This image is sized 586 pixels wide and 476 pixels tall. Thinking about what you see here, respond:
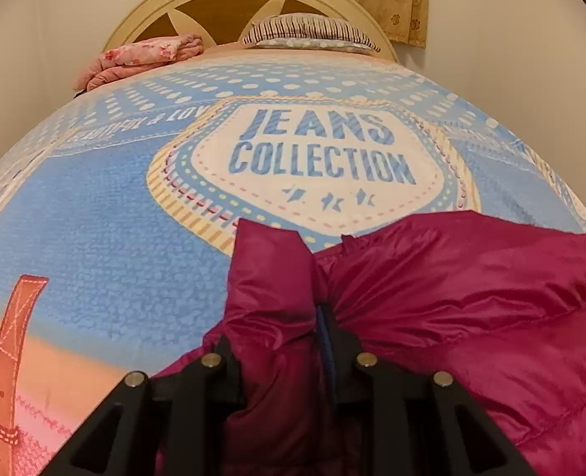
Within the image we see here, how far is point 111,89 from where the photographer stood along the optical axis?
1.830 feet

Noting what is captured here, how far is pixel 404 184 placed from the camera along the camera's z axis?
20.9cm

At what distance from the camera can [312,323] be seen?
0.352 feet

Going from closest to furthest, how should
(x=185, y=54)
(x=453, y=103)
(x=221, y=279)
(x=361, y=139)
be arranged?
(x=221, y=279) → (x=361, y=139) → (x=453, y=103) → (x=185, y=54)

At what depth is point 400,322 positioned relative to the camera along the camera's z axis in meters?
0.117

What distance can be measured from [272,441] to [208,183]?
18.6cm

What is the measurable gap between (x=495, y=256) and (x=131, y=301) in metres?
0.231

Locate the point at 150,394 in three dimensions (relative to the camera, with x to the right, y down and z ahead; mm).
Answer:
(-43, 47, 58)

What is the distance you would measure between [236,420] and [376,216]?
157 mm

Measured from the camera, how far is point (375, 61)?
2.439ft

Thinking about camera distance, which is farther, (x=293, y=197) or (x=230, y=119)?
(x=230, y=119)

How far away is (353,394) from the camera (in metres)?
0.064

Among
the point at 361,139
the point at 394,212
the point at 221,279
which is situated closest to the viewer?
the point at 221,279

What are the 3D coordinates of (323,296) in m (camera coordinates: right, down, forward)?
(0.015, 0.028, 0.122)

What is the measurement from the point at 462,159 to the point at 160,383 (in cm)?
34.7

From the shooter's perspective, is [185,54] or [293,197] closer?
[293,197]

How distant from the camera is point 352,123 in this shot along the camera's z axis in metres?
0.290

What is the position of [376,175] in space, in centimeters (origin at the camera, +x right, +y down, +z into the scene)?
(7.4, -5.6, 21.4)

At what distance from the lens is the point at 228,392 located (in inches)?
2.59

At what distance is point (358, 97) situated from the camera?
1.238 feet

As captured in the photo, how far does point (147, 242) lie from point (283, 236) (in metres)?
0.098

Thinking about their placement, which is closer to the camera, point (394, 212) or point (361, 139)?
point (394, 212)

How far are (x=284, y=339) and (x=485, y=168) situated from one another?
317 mm
